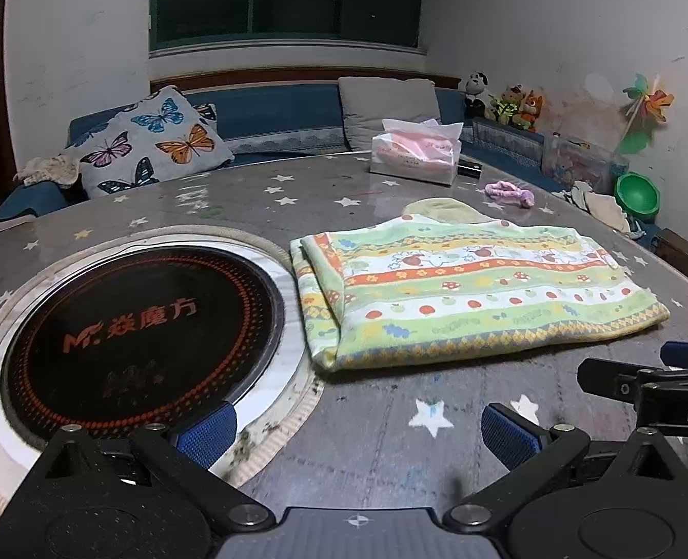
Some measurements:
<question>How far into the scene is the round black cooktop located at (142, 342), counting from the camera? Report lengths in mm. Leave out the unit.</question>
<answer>238</answer>
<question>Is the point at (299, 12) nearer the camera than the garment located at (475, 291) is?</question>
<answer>No.</answer>
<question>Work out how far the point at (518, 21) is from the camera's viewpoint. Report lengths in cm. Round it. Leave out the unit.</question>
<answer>181</answer>
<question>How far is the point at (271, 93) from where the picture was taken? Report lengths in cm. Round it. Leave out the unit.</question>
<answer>171</answer>
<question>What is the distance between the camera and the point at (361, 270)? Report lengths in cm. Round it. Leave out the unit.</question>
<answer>28</answer>
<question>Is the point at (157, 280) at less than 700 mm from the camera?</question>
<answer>Yes.</answer>
